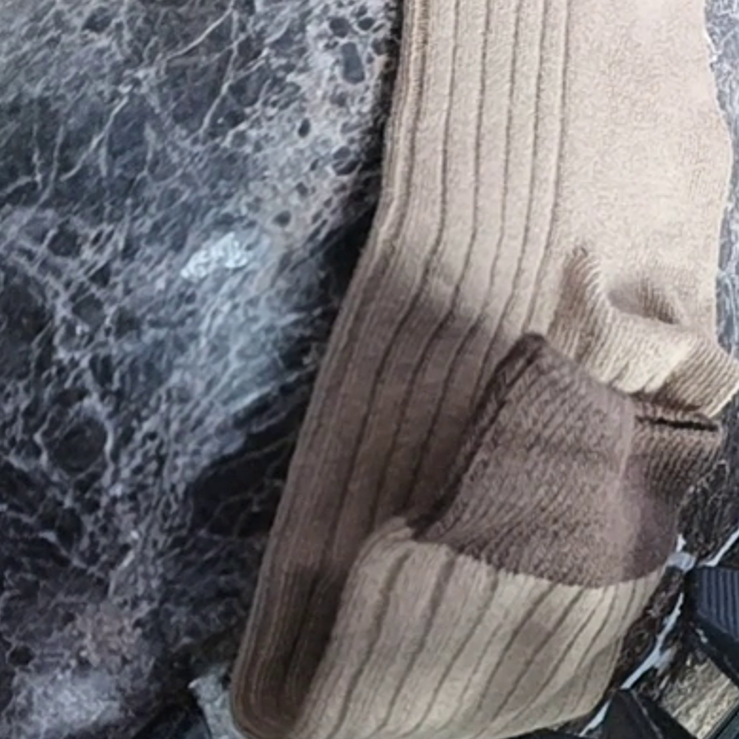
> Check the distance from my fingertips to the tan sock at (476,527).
Roughly 3.9 centimeters.
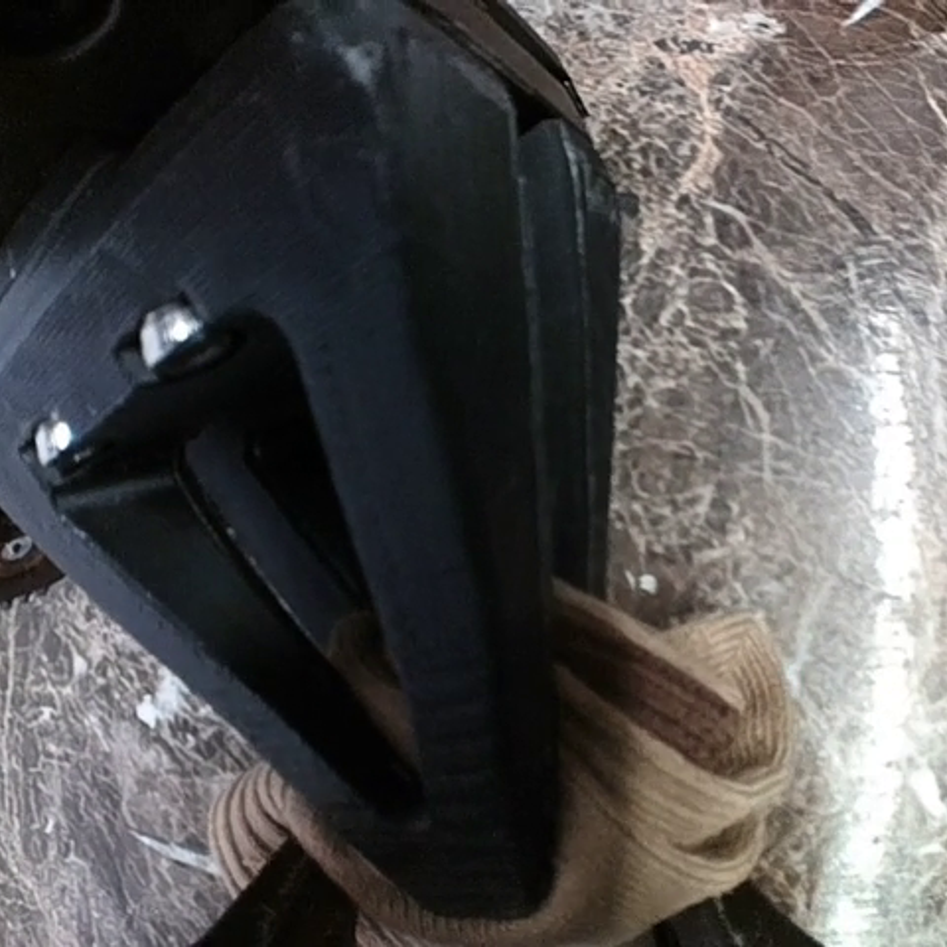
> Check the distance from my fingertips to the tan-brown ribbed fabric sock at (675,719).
Roughly 4.7 centimeters.
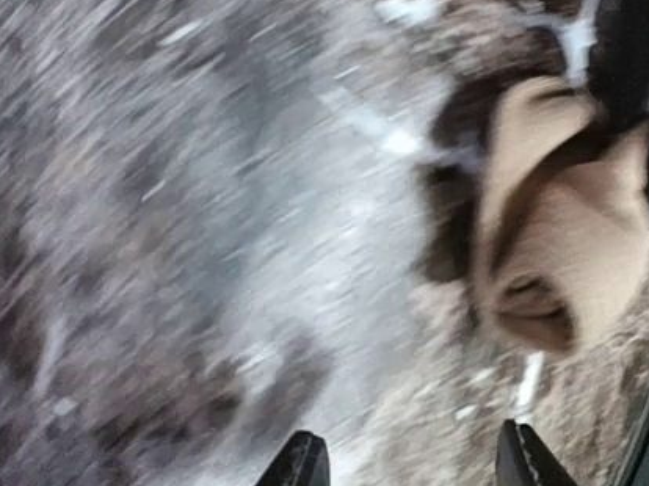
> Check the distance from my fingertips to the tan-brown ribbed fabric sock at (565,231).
Roughly 7.0 centimeters.
